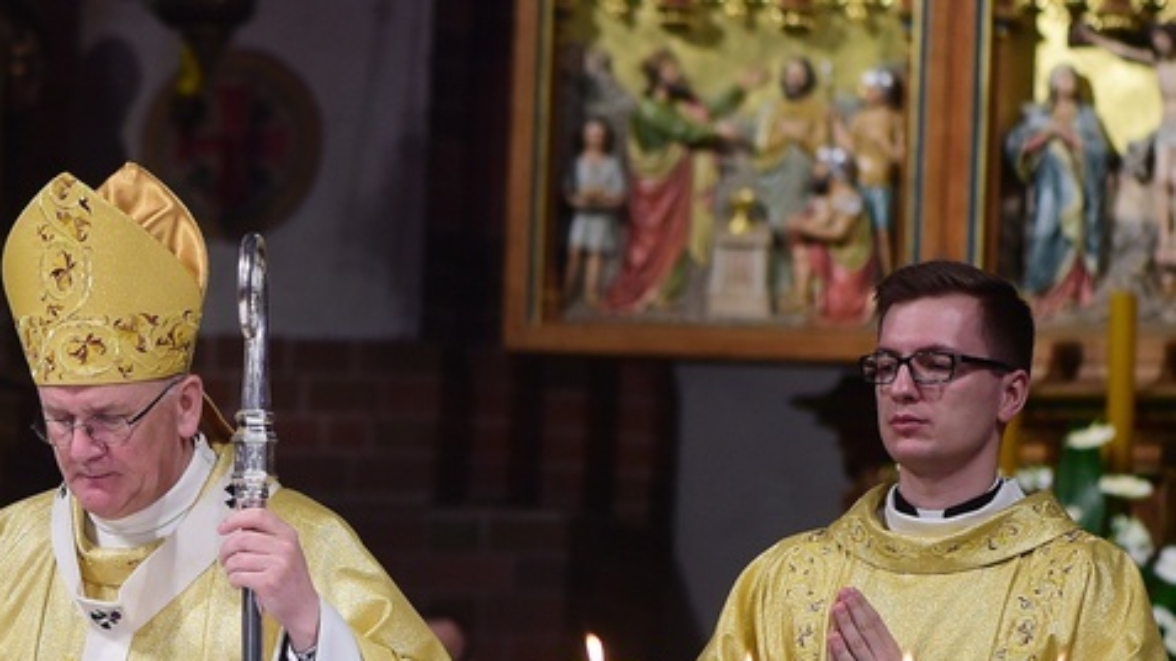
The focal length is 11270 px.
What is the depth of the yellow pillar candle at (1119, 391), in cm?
1382.6
